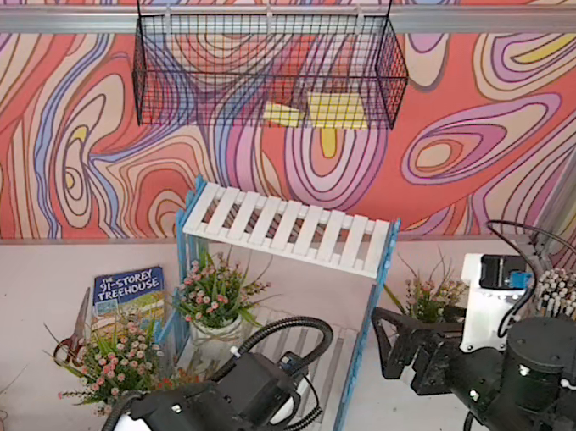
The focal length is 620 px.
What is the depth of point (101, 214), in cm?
121.6
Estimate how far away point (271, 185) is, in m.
1.181
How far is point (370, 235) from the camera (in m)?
0.856
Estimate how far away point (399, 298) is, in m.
0.997
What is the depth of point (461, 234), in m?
1.279
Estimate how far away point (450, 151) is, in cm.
112.9
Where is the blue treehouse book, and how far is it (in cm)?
(119, 300), 111.0 cm
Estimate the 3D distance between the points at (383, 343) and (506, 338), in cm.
15.2
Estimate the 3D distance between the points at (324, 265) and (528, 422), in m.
0.371
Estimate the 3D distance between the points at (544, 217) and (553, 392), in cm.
89.2
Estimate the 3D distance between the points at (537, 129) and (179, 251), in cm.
68.6
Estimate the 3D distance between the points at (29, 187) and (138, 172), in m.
0.210
